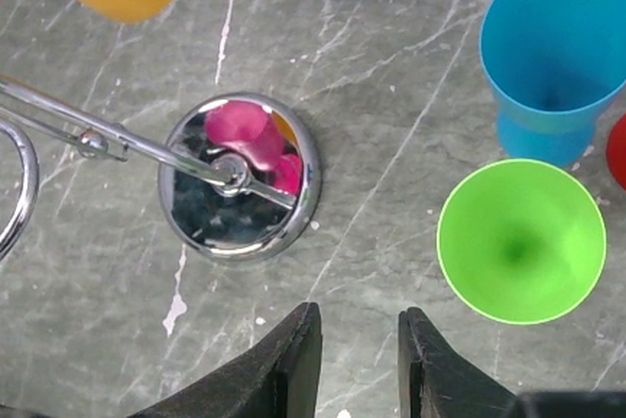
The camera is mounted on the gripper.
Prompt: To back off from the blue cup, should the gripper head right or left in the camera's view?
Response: Left

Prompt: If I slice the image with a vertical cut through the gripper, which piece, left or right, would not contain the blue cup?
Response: Left

